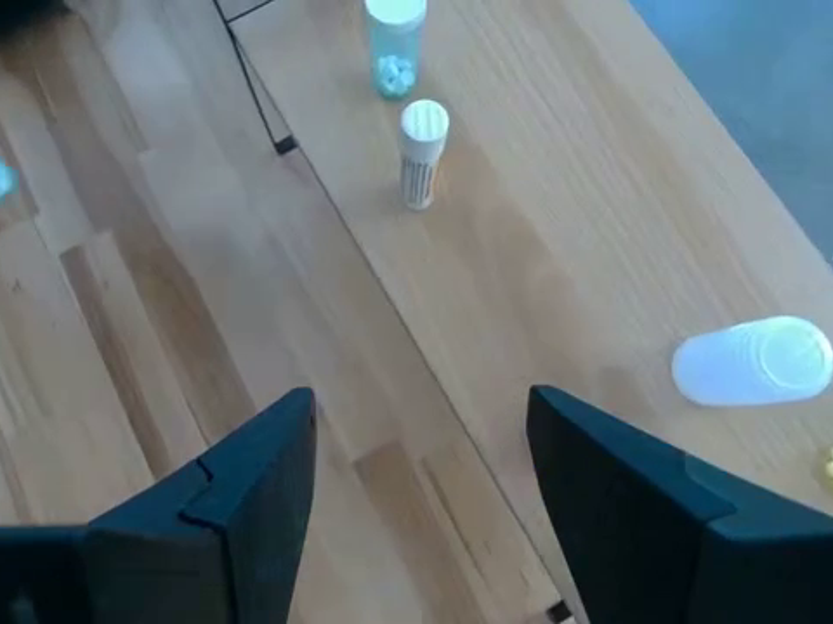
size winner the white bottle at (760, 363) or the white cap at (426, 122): The white bottle.
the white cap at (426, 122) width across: 0.016 metres.
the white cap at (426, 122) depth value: 0.214 metres.
